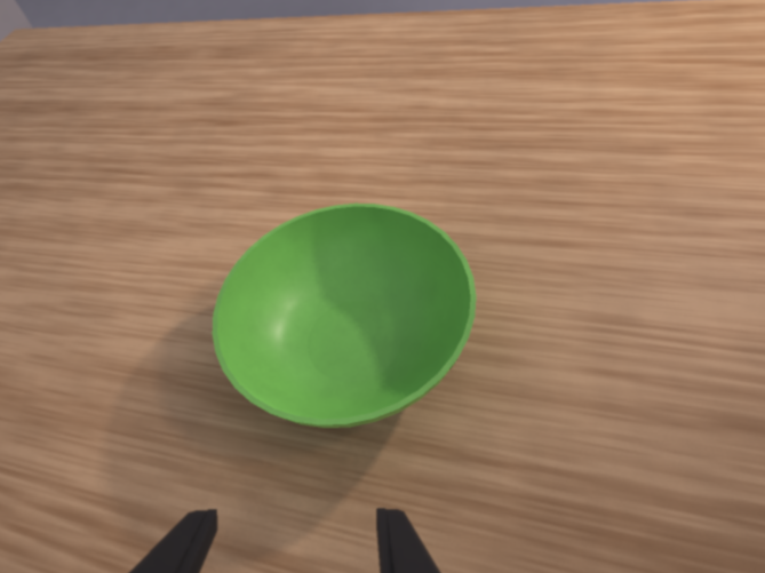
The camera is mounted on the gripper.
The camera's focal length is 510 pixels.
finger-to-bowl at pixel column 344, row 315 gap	0.248 metres
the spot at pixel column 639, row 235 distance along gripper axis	0.259 metres
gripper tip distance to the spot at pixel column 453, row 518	0.192 metres
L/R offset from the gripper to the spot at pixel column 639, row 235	right: 0.206 metres
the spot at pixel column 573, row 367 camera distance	0.298 metres
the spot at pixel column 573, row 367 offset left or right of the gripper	right: 0.139 metres
